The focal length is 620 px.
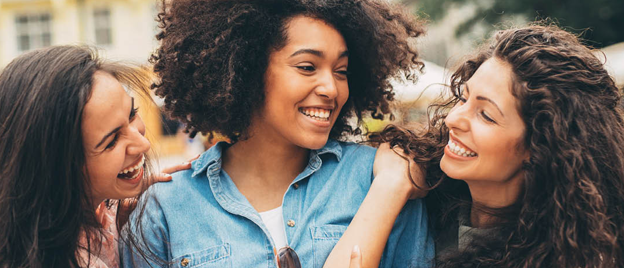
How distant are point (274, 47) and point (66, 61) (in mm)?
858

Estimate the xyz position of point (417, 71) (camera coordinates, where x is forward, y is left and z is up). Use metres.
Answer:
(3.30, -0.56, 0.34)

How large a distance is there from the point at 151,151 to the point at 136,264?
53 centimetres

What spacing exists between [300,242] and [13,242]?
102cm

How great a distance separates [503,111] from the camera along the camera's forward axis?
212 cm

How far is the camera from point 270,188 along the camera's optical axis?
2.64 metres

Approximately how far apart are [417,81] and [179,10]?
1190 millimetres

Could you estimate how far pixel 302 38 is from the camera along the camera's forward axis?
2.53m

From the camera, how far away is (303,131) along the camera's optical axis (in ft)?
8.24

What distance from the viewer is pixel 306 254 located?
240 cm

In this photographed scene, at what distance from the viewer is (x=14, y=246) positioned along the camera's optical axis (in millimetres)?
2001

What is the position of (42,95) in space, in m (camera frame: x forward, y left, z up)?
(1.99, 0.87, 0.13)

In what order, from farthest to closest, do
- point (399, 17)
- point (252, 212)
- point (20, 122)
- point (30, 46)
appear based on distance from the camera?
point (30, 46) > point (399, 17) > point (252, 212) > point (20, 122)

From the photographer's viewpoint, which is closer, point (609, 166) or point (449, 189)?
point (609, 166)

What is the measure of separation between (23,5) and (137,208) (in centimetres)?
2375

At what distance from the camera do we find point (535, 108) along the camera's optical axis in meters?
2.09

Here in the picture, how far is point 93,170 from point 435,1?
1686cm

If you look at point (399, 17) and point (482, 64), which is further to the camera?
point (399, 17)

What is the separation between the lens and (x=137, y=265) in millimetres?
2404

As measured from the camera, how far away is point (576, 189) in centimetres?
206

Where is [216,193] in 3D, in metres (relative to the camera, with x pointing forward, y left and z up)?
(2.54, 0.39, -0.24)

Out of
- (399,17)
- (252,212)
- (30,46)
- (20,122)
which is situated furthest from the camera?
(30,46)

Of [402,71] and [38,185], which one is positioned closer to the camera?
[38,185]
